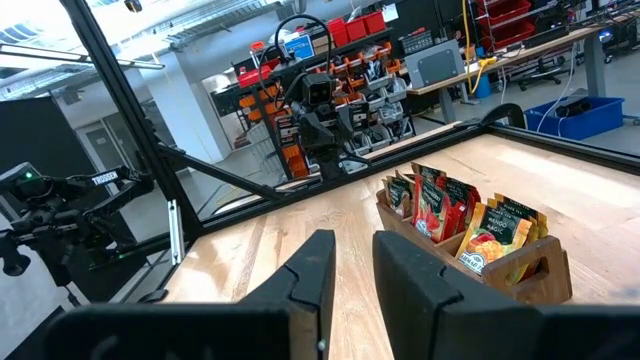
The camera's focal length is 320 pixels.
Do we move right or left to line up with the wooden tray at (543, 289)?
I'd say right.
Looking through the gripper camera, what's the vertical distance between the gripper's aim line and the wooden tray?
Roughly 0.121 m down.
how much further forward from the gripper tips to the wooden tray
About 0.121 m, forward only.
